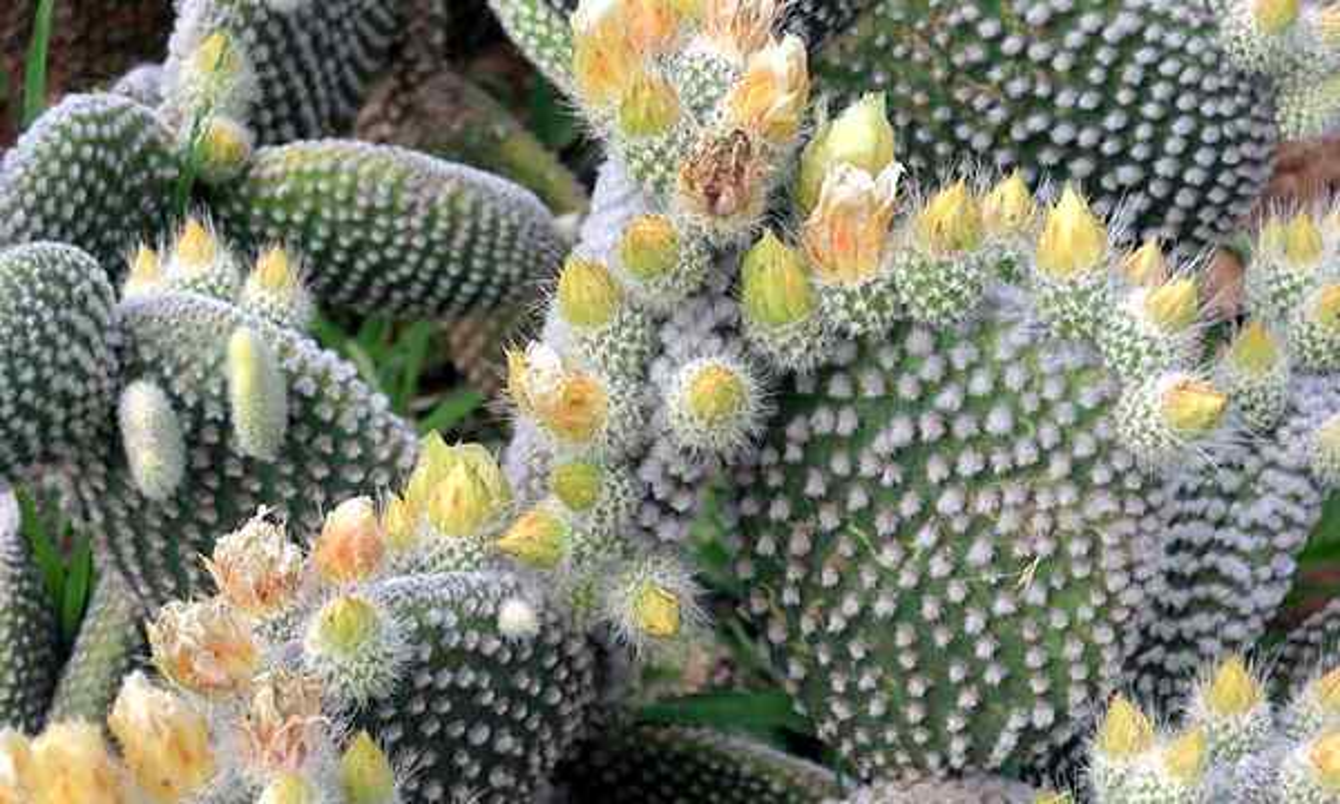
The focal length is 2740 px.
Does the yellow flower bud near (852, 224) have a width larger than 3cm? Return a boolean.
False
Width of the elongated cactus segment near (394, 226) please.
4.9cm
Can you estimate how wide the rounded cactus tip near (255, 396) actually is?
1.5cm
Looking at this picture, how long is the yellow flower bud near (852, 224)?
2.7cm
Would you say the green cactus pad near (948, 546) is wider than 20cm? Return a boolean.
False
